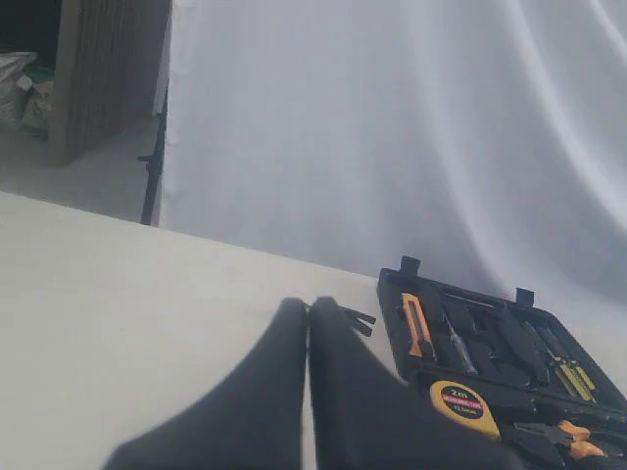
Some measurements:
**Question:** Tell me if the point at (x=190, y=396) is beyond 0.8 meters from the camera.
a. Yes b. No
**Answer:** b. No

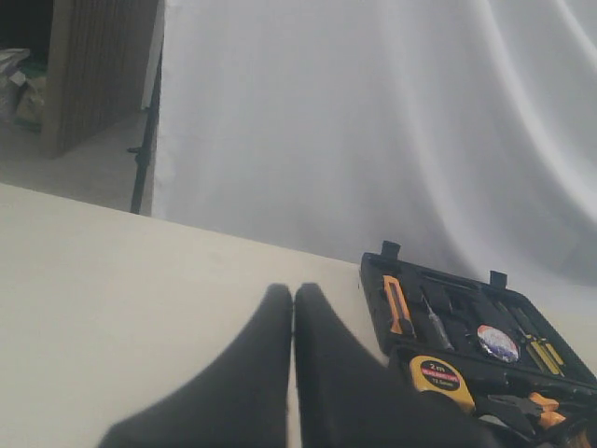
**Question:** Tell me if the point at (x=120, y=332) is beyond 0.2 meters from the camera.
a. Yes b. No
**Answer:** a. Yes

